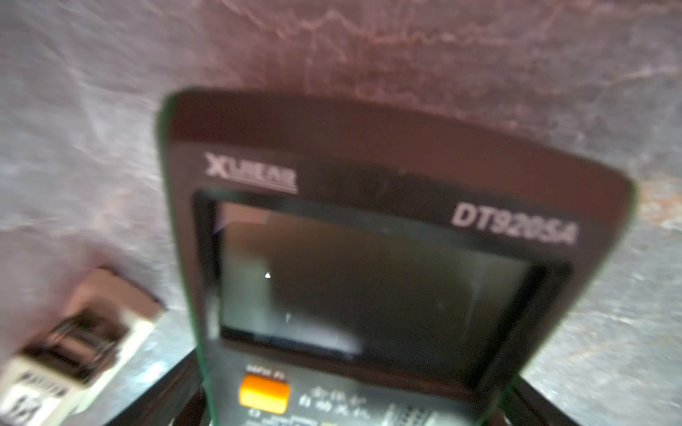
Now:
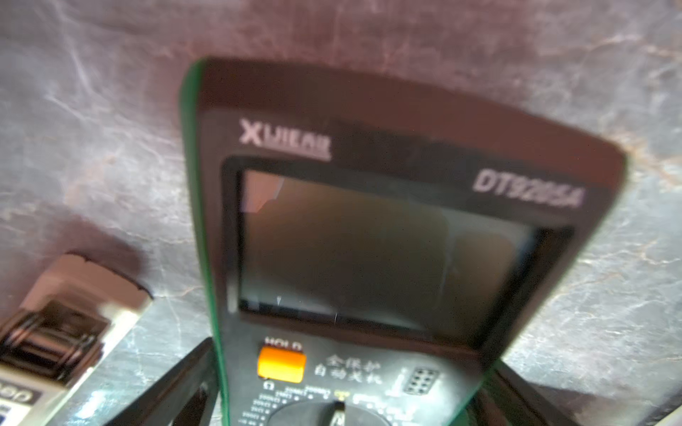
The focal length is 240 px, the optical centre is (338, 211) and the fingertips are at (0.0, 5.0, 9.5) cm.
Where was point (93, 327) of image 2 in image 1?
[117, 332]
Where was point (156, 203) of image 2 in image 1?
[163, 231]
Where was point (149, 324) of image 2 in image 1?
[165, 331]
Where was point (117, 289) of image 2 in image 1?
[136, 301]
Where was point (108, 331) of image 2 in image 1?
[129, 337]
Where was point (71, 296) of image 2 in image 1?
[101, 304]
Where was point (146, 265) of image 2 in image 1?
[159, 281]
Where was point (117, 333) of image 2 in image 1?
[137, 338]
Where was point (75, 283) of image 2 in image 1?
[104, 293]
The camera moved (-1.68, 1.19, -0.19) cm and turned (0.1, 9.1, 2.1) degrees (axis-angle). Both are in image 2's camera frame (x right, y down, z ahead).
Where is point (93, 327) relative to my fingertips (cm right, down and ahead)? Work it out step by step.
Match in image 1: (117, 332)
Lens distortion: small
Without the rotation = (117, 332) rotated by (-0.1, -9.1, -2.1) degrees = (39, 365)
Parallax in x = 39 - 93 = -54 px
Pixels from centre = 39 - 338 = -299 px
Depth = (focal length × move right - pixels from centre × move ahead) / parallax = (240 × (-1.68) - (-299) × (-0.19)) / (-54) = (-403.2 - 56.81) / (-54) = -460.01 / (-54) = 8.5 cm
Right of the camera ≈ -8.7 cm
Down from the camera ≈ 3.9 cm
Offset = (right, down, depth) - fingertips = (-8.7, 3.9, 8.5) - (0.0, 5.0, 9.5) = (-8.7, -1.1, -1.0) cm
Would closing now pinch that exact spot? no
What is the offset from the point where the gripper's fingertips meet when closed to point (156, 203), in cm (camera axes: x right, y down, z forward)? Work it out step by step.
Match in image 1: (163, 231)
Lens distortion: small
Without the rotation = (163, 231) rotated by (-0.1, -9.1, -2.1) degrees = (97, 242)
Parallax in x = 97 - 156 = -59 px
Pixels from centre = 97 - 338 = -241 px
Depth = (focal length × move right - pixels from centre × move ahead) / parallax = (240 × (-1.68) - (-241) × (-0.19)) / (-59) = (-403.2 - 45.79) / (-59) = -448.99 / (-59) = 7.6 cm
Right of the camera = (x - centre x) × depth / focal length = (156 - 338) × 7.6 / 240 = -5.8 cm
Down from the camera = (y - centre y) × depth / focal length = (203 - 211) × 7.6 / 240 = -0.3 cm
Offset = (right, down, depth) - fingertips = (-5.8, -0.3, 7.6) - (0.0, 5.0, 9.5) = (-5.8, -5.3, -1.9) cm
Would closing now pinch that exact spot? no
